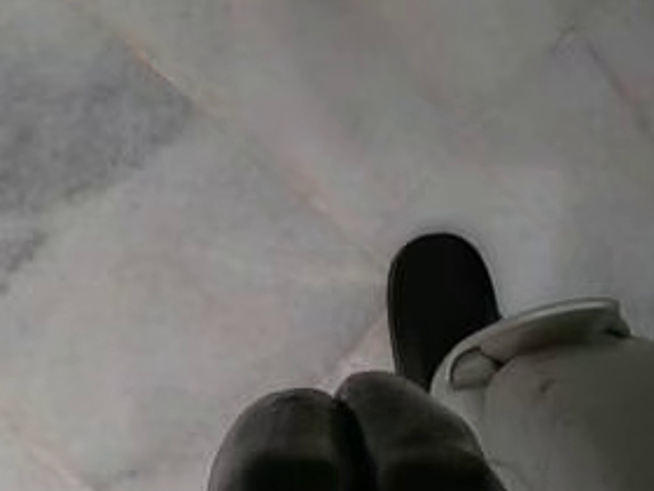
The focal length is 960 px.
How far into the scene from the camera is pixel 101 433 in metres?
0.638

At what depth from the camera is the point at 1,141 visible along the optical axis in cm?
64.0

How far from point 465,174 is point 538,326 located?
12.90 inches

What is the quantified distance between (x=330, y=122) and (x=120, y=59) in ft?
0.478

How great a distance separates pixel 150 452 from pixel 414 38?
1.073ft

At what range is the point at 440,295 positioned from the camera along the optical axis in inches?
24.31

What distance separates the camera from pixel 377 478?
74mm

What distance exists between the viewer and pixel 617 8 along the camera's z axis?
640 millimetres

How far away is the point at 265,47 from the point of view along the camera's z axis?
25.16 inches

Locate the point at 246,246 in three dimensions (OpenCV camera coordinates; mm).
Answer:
(-54, 2, 638)

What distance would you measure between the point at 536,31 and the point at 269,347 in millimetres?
268

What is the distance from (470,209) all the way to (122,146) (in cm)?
23.5

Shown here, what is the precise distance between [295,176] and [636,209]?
0.733 ft

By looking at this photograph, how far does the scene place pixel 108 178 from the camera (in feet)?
2.097

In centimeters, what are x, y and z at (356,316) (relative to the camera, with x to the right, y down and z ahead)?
(1.9, 4.9, 63.7)

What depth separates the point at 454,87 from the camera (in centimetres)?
63.9

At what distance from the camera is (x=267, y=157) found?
63.8 centimetres

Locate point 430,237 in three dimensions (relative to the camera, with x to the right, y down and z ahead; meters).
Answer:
(0.068, -0.004, 0.635)
